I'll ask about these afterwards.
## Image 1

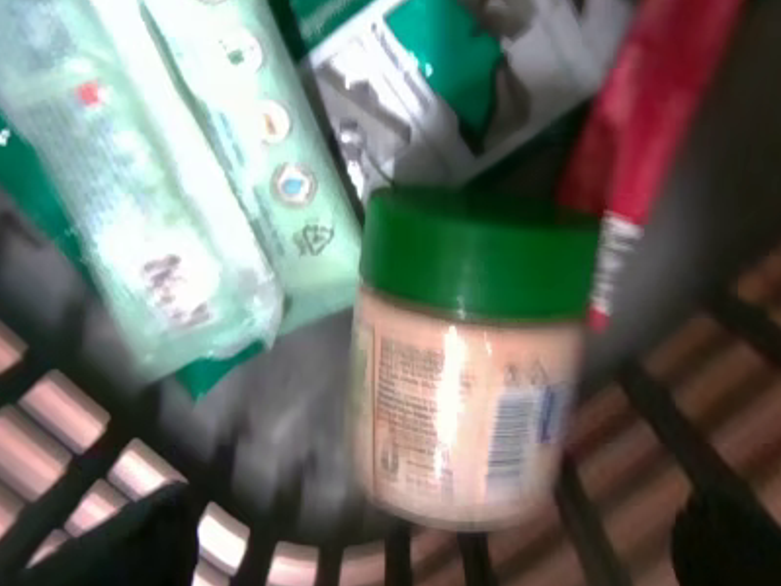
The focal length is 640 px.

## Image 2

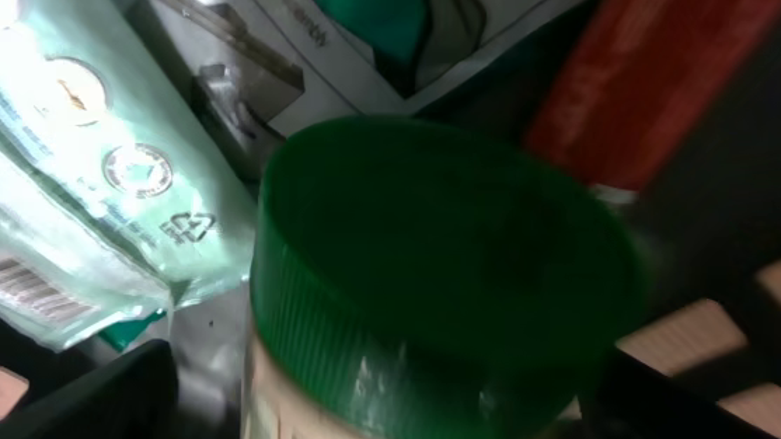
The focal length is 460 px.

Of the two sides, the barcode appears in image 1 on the right.
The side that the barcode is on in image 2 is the left.
